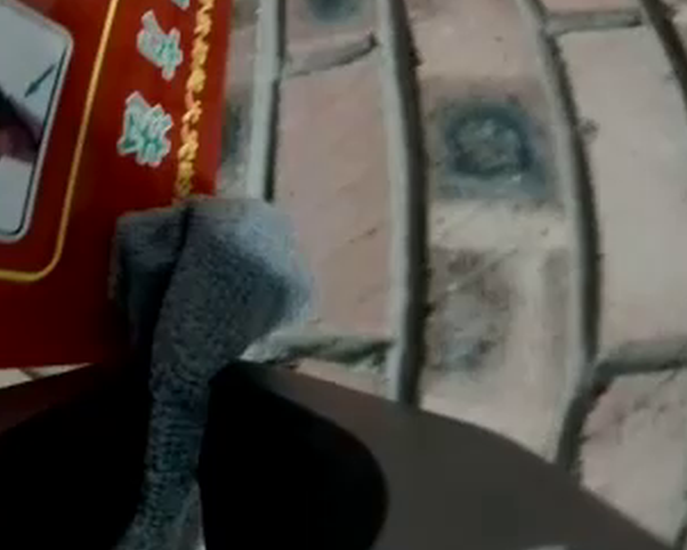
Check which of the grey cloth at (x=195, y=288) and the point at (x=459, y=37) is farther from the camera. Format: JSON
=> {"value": "point at (x=459, y=37)"}
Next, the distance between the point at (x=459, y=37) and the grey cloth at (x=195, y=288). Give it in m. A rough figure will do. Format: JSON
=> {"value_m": 0.14}
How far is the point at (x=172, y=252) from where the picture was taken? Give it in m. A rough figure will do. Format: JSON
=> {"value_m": 0.10}
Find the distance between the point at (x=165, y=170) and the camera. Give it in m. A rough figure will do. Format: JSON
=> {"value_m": 0.10}
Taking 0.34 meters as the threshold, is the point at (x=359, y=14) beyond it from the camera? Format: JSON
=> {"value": false}
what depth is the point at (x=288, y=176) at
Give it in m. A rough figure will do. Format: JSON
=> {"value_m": 0.14}
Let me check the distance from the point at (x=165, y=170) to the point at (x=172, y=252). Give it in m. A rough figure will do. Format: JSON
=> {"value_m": 0.03}
